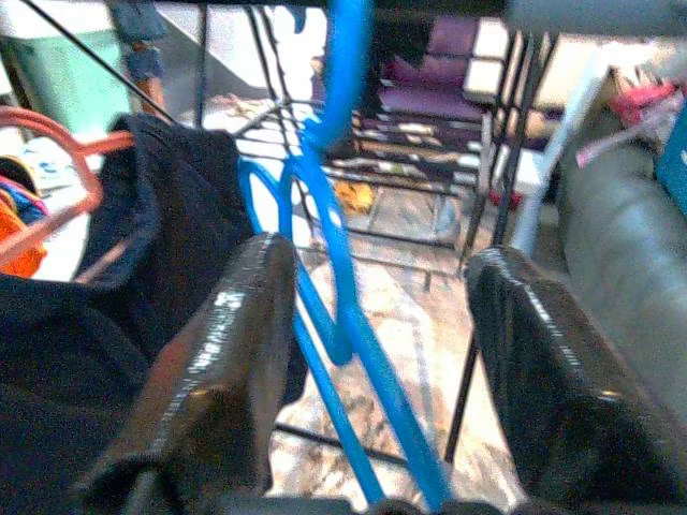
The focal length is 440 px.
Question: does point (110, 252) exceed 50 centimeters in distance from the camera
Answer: No

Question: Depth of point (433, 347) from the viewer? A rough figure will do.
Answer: 98 centimeters

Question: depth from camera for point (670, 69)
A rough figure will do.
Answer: 78 centimeters

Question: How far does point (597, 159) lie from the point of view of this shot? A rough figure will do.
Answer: 101 centimeters

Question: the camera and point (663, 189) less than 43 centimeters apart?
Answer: No

